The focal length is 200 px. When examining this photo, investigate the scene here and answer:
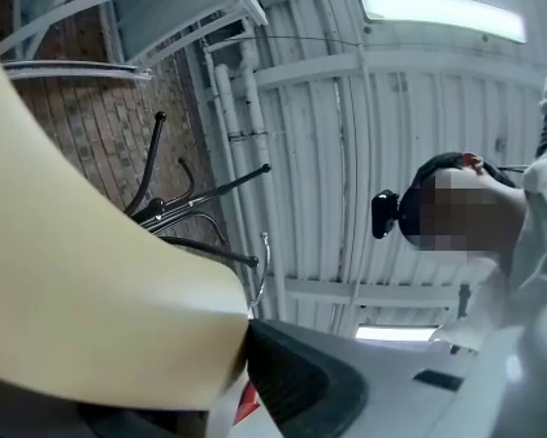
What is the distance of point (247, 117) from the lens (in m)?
1.36

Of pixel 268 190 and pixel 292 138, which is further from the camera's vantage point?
pixel 292 138

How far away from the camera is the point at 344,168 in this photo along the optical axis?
1615 millimetres

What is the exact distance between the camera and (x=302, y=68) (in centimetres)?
117.2

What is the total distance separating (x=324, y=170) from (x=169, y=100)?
126.5cm

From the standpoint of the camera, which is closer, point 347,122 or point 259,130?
point 259,130

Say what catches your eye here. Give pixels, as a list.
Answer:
- hanger (21,213)

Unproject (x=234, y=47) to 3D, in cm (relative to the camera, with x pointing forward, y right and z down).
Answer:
(114.3, -20.3, -123.4)

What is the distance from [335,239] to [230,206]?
3.399 feet

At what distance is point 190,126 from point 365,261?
6.280ft

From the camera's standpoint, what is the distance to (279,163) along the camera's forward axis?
1.69 metres

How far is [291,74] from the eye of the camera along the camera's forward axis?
47.23 inches

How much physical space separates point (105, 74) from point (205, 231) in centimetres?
109.7

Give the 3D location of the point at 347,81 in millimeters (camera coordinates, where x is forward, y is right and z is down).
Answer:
(1315, 592, -997)

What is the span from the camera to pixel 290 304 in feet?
7.77

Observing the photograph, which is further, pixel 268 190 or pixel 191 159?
pixel 268 190

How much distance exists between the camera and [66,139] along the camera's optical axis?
1.404ft

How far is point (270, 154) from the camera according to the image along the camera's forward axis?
1670mm
